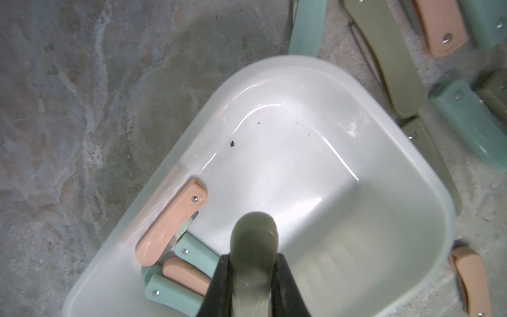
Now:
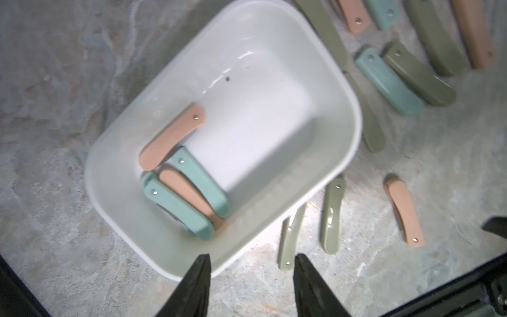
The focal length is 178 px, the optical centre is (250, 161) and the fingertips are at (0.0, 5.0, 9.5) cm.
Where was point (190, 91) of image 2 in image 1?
[188, 169]
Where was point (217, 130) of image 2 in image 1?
[226, 209]
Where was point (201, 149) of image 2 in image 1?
[209, 228]
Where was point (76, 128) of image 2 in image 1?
[48, 198]
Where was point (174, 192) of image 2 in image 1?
[183, 287]
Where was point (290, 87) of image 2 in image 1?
[320, 144]
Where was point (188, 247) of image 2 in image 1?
out of view
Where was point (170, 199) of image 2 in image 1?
[176, 298]
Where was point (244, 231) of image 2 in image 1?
out of view
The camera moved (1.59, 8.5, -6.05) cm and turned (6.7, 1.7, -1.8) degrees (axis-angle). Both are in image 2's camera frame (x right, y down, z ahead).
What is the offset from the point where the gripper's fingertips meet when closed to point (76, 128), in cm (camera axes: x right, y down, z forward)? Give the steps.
In image 1: (48, 198)
Lens distortion: small
Corrected for the turn = (48, 198) rotated by (-6.7, -1.7, 1.8) degrees = (27, 215)
Parallax in y = 215 - 128 = 87 px
Pixels from centre = 215 - 161 = 54 px
Depth = (focal length * move down - pixels from centre * move ahead) / parallax = (178 * 8.5 - 54 * (-6.05)) / 87 = (1513 - (-326.7)) / 87 = 1839.7 / 87 = 21.1 cm
Right of the camera = (x - centre x) * depth / focal length = (76 - 250) * 21.1 / 178 = -20.6 cm
Down from the camera = (y - centre y) * depth / focal length = (128 - 161) * 21.1 / 178 = -3.9 cm
From the fingertips = (right, down, depth) - fingertips = (-20.6, -3.9, 21.1) - (0.0, 5.0, 9.5) = (-20.6, -8.9, 11.6) cm
Is that point where the fingertips would close? no
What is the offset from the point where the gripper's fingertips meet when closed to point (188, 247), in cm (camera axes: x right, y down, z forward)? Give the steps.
In image 1: out of view, so can't triangulate
Depth: about 21.6 cm
Right of the camera: about -7.5 cm
Down from the camera: about 9.8 cm
From the fingertips = (right, down, depth) - fingertips = (-7.5, 9.8, 21.6) - (0.0, 5.0, 9.5) = (-7.5, 4.8, 12.1) cm
Is that point where the fingertips would close? no
